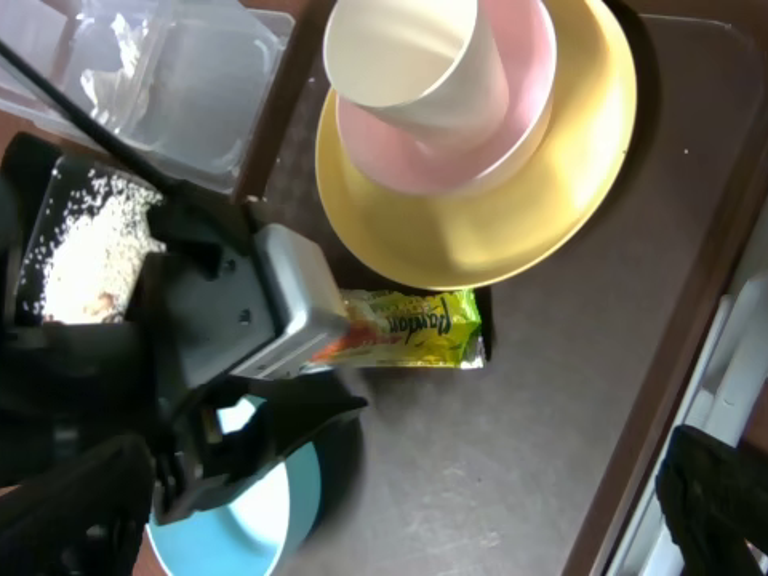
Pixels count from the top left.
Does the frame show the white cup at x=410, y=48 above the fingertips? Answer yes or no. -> Yes.
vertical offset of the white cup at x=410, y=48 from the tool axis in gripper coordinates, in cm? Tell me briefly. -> It's 7.2 centimeters up in the gripper's frame.
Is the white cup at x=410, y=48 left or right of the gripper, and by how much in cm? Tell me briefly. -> Something like 0.5 centimeters right.
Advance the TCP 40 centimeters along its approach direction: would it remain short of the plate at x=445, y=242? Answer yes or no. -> no
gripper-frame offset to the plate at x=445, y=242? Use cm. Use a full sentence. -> It's 2.6 centimeters right, 2.9 centimeters down and 20.8 centimeters forward in the gripper's frame.
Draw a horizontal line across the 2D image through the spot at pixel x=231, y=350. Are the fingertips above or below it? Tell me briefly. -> In the 2D image, the fingertips are below the spot at pixel x=231, y=350.
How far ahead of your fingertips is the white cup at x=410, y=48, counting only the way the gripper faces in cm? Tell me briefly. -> Approximately 18.2 centimeters.
